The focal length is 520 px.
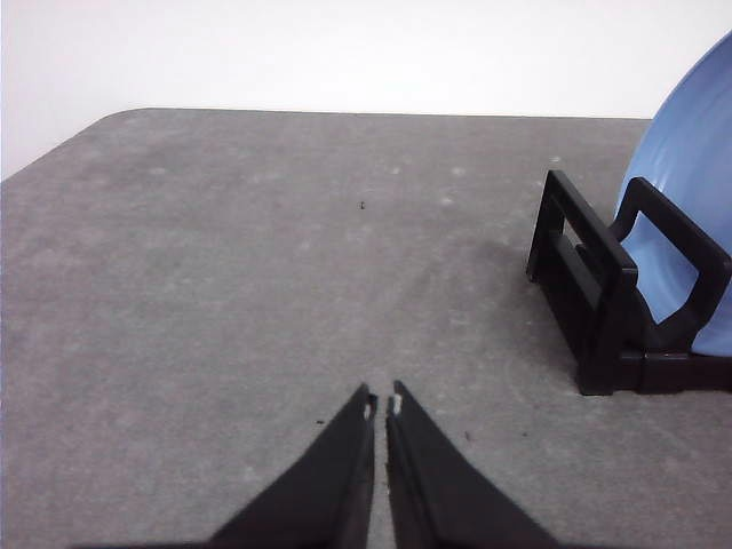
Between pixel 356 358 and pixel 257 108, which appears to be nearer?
pixel 356 358

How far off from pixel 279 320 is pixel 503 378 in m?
0.142

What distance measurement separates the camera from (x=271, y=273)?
1.227ft

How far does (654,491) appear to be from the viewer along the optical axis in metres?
0.231

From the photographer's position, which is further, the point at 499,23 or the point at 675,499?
the point at 499,23

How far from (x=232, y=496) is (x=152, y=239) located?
0.254m

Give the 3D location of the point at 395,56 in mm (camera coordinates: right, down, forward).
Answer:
(18, -277, 666)

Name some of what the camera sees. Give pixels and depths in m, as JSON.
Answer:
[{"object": "black rack", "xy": [595, 304], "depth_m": 0.277}]

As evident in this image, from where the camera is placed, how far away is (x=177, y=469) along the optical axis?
0.782 ft

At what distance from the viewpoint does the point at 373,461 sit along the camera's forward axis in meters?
0.105

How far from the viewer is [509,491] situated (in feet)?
0.759

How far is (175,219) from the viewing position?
443 millimetres

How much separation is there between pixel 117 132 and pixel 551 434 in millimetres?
607

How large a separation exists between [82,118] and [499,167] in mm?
578

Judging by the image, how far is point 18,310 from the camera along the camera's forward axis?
1.102 ft

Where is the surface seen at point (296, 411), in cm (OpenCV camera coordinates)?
(-4.3, 7.1, 26.8)

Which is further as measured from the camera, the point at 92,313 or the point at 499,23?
the point at 499,23

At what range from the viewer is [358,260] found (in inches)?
15.39
